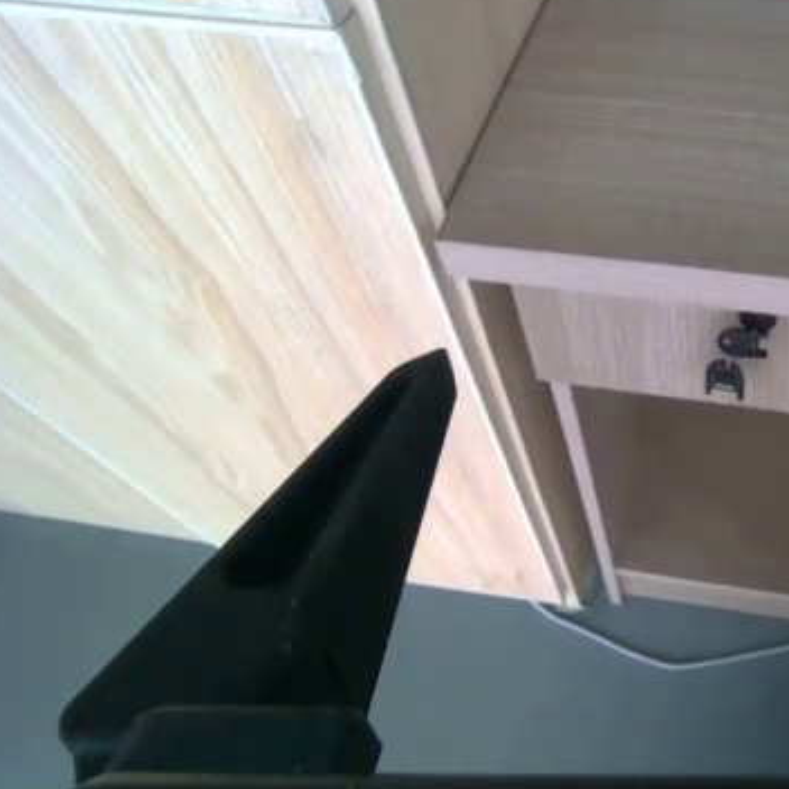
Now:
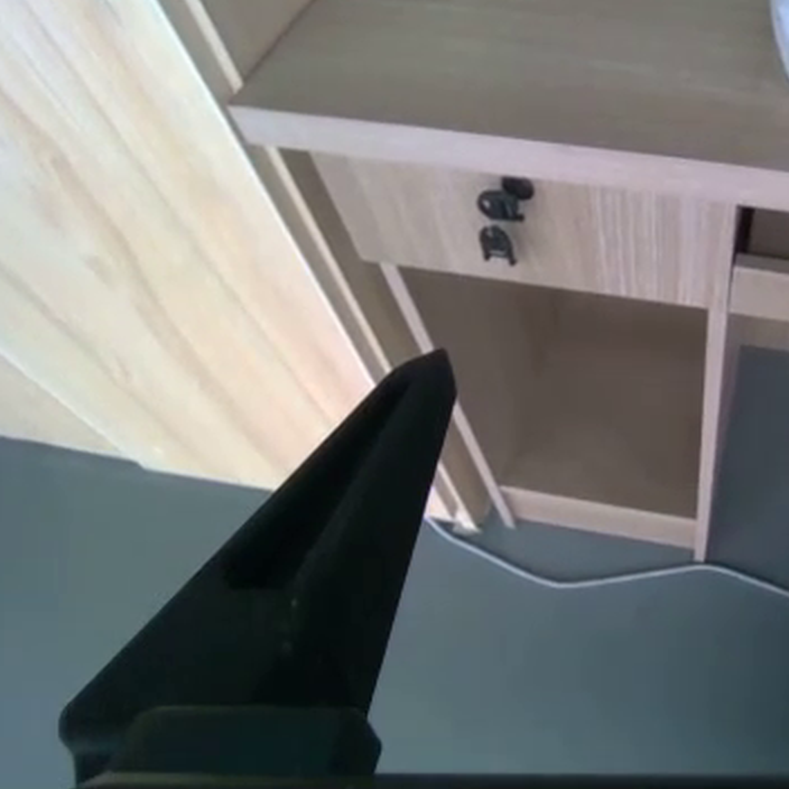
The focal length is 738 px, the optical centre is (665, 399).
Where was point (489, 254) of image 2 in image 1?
[713, 386]
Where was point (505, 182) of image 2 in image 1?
[743, 316]
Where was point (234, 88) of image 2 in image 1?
[436, 222]
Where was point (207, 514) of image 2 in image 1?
hidden
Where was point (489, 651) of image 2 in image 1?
[609, 744]
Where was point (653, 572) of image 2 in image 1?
[770, 650]
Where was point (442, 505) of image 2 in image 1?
[554, 588]
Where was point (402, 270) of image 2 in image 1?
[573, 388]
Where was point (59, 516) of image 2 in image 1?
[135, 604]
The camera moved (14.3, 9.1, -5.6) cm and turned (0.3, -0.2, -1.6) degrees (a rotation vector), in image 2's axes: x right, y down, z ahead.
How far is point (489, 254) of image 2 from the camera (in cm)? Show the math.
In image 1: (713, 386)
Lens distortion: small
With the camera's turn undone = (713, 386) rotated by (-0.3, 0.2, 1.6) degrees = (716, 391)
Parallax in x = 716 - 489 = 227 px
Pixels from centre = 716 - 665 = 51 px
Depth = (focal length * move right - pixels from centre * move ahead) / parallax = (738 * 14.3 - 51 * (-5.6)) / 227 = (10553.4 - (-285.6)) / 227 = 10839 / 227 = 47.7 cm
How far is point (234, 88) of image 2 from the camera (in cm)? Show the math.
In image 1: (436, 222)
Lens distortion: small
With the camera's turn undone = (436, 222) rotated by (-0.3, 0.2, 1.6) degrees = (444, 220)
Parallax in x = 444 - 234 = 210 px
Pixels from centre = 444 - 665 = -221 px
Depth = (focal length * move right - pixels from centre * move ahead) / parallax = (738 * 14.3 - (-221) * (-5.6)) / 210 = (10553.4 - 1237.6) / 210 = 9315.8 / 210 = 44.4 cm
